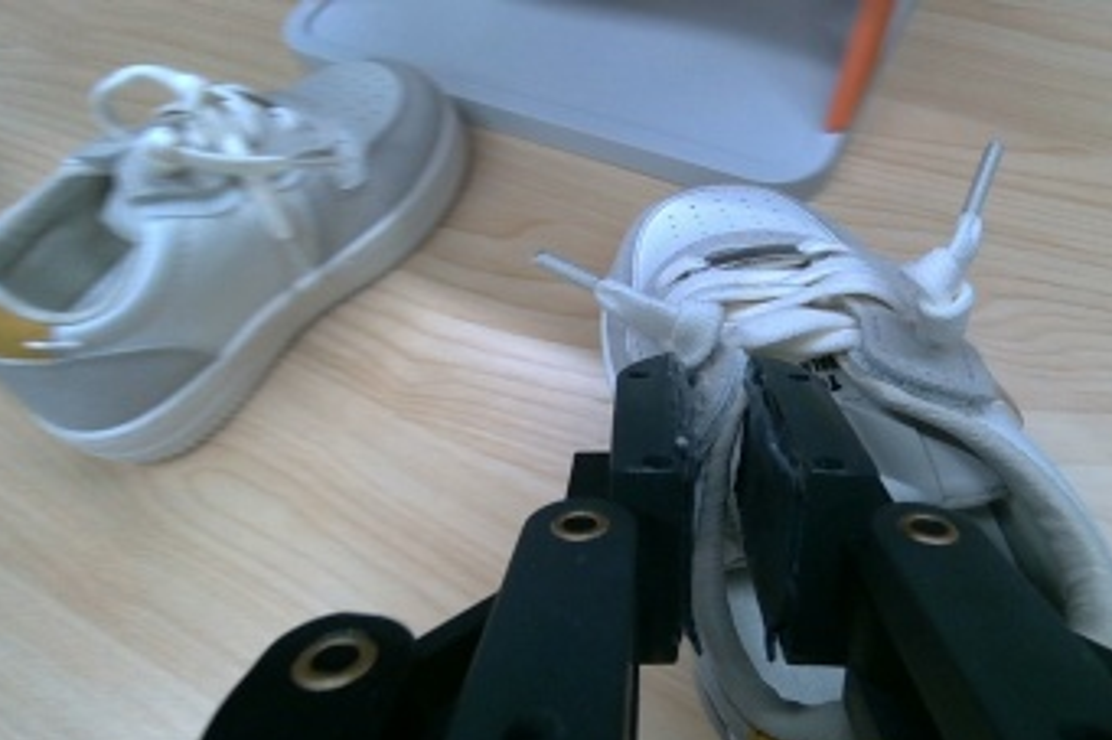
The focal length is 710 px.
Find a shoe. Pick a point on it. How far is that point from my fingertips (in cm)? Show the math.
Where the fingertips would meet: pixel (710, 432), depth ≈ 11.2 cm
Shoe: pixel (239, 207), depth ≈ 19.3 cm
Ahead = object depth - fingertip depth = 19.3 - 11.2 = 8.1 cm
Right of the fingertips ≈ -12.2 cm
Down from the fingertips ≈ -5.7 cm
Straight-line distance = √(ahead² + right² + down²) = √(8.1² + (-12.2)² + (-5.7)²) = 15.7 cm
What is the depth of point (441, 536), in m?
0.201
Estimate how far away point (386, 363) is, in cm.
23.0
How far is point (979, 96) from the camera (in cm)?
25.8
